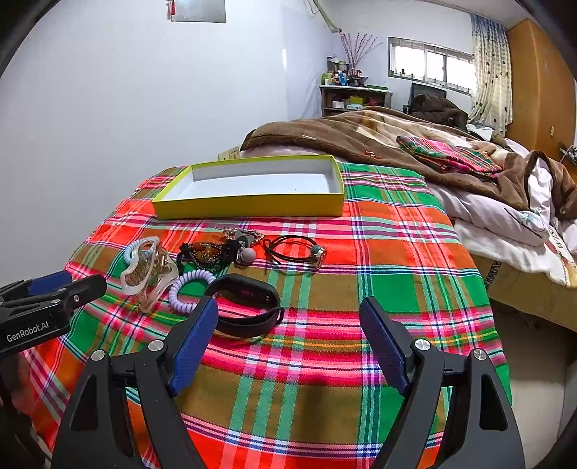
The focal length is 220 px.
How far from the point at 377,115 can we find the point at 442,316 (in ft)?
3.822

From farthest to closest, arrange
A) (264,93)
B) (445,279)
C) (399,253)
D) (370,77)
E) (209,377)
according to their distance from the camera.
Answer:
(370,77)
(264,93)
(399,253)
(445,279)
(209,377)

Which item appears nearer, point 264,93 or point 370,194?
point 370,194

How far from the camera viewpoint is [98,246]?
0.839 feet

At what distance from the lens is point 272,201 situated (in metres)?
0.270

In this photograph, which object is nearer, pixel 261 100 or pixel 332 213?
pixel 332 213

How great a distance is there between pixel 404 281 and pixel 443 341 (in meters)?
0.070

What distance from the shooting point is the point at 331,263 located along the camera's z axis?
0.214 metres

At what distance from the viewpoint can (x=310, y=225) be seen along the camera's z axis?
266 millimetres

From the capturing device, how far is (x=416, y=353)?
0.214 feet

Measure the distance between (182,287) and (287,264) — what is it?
109mm

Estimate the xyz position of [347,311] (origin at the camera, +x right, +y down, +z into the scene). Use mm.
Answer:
(51, 57, 173)

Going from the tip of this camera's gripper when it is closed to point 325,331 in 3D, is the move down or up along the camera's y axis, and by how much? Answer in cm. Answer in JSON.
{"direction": "down", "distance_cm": 3.3}

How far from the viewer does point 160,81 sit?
2.331 feet

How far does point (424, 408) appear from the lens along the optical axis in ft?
0.132

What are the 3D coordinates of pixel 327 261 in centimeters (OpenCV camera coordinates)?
(4.1, 1.9, 21.7)

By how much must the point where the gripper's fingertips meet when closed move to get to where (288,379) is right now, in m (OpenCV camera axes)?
(0.000, 0.057, 0.002)

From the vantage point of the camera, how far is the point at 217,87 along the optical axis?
99.9 centimetres

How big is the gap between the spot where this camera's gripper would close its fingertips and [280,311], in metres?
0.036

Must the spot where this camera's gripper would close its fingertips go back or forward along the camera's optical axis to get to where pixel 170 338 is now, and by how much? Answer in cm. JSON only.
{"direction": "back", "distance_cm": 5.4}

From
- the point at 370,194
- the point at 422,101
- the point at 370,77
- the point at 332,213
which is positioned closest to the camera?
the point at 332,213

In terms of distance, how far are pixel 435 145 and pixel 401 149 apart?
0.210 metres

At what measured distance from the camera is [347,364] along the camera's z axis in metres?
0.136

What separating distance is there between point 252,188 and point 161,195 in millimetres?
151

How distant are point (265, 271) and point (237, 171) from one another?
257 millimetres

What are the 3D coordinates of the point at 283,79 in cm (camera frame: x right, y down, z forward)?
(-2.6, -130.1, 143.3)

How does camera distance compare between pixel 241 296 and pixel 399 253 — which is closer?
pixel 241 296
